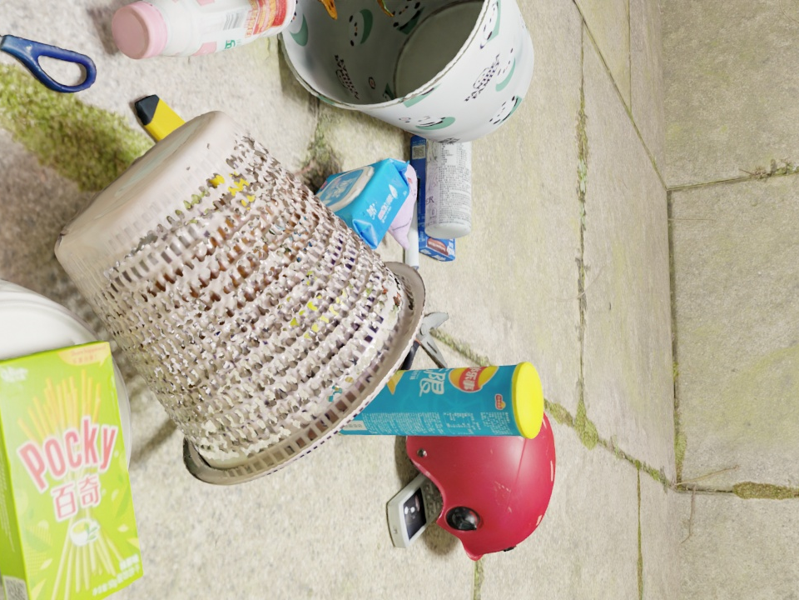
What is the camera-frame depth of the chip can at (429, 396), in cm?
77.0
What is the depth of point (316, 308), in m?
0.71
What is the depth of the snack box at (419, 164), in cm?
103.2
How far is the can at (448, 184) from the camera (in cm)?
97.6
